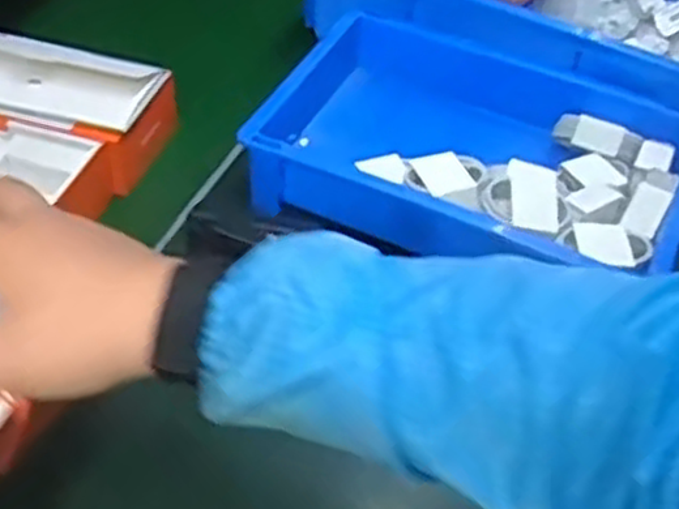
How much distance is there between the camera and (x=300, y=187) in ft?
2.201

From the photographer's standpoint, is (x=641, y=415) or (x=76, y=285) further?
(x=76, y=285)

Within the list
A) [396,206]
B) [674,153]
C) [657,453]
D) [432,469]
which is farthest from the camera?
[674,153]

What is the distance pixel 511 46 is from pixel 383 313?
0.451m

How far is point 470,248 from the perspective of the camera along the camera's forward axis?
630 mm

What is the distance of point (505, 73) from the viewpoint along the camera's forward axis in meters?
0.777

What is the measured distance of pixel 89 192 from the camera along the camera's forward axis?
27.21 inches

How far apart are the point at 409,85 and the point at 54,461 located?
18.55 inches

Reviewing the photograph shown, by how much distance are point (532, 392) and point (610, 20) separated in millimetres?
557

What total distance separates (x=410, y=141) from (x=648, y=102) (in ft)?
0.652

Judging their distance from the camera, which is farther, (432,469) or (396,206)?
(396,206)

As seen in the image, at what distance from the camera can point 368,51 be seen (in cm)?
79.8

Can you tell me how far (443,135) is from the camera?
809mm

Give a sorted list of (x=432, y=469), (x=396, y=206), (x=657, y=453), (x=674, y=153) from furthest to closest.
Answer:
(x=674, y=153), (x=396, y=206), (x=432, y=469), (x=657, y=453)

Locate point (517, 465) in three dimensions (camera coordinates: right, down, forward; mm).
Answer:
(74, 88, 377)

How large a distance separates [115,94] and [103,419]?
0.294 m

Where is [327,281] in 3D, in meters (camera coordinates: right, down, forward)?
(-0.006, 0.012, 0.389)

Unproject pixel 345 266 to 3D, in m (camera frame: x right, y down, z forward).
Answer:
(0.002, 0.006, 0.395)

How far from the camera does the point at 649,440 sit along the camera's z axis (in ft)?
1.142

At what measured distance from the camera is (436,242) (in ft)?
2.106

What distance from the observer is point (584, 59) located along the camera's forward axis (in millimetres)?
751

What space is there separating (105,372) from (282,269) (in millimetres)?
91

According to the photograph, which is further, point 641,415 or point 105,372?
point 105,372
